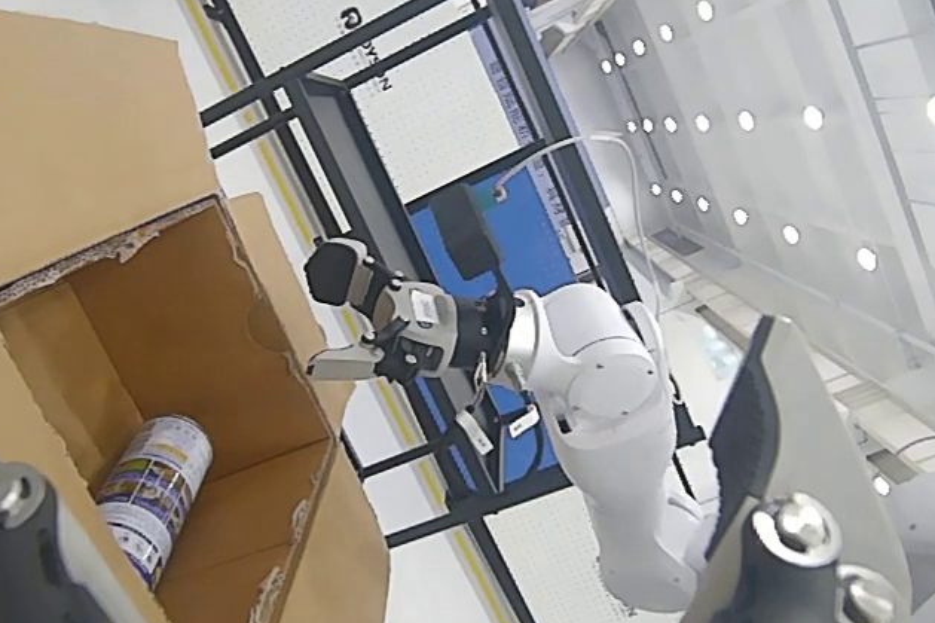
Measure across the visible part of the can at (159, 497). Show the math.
Physical span ≈ 6.1 cm
Opposite edges: (109, 475), (187, 510)
Span in pixels = √((187 - 109)² + (510 - 475)²) = 85 px
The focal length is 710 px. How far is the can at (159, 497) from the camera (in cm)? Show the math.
Depth = focal length × physical span / span in pixels = 710 × 6.1 / 85 = 51.0 cm
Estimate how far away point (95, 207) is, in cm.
38.6
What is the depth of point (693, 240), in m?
6.50
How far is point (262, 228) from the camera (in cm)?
65.5
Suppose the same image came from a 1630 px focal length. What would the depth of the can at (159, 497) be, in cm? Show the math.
Depth = focal length × physical span / span in pixels = 1630 × 6.1 / 85 = 117.0 cm
